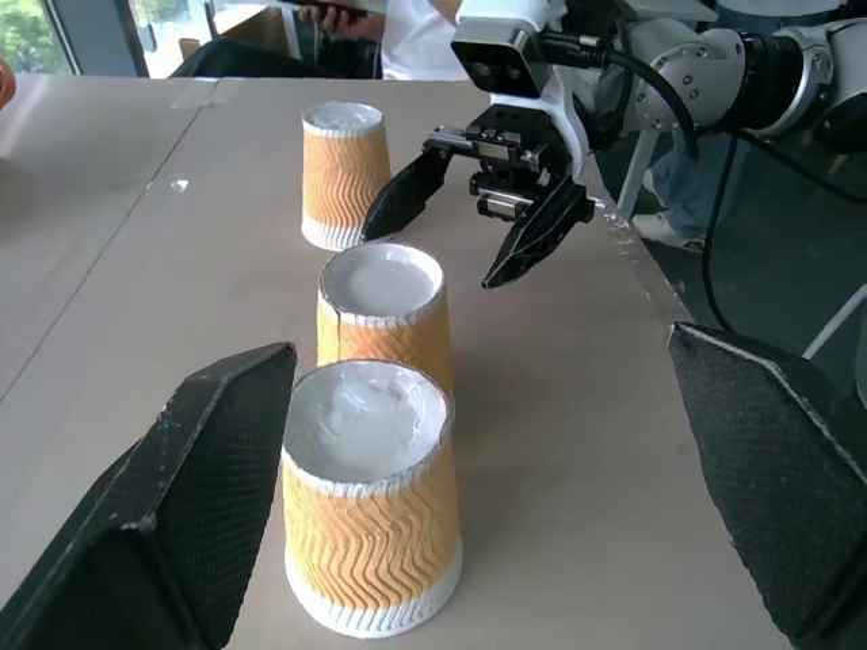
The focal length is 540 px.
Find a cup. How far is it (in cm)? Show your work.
Pixel: (374, 549)
Opposite edges: (284, 503), (456, 495)
Size in the image = √((456 - 284)² + (503 - 495)²) = 172 px
True size ≈ 5.7 cm
Distance from the camera = focal length · true size / size in the image = 540 · 5.7 / 172 = 17.9 cm
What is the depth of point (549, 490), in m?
0.24
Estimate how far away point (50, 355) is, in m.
0.29
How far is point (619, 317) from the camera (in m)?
0.33
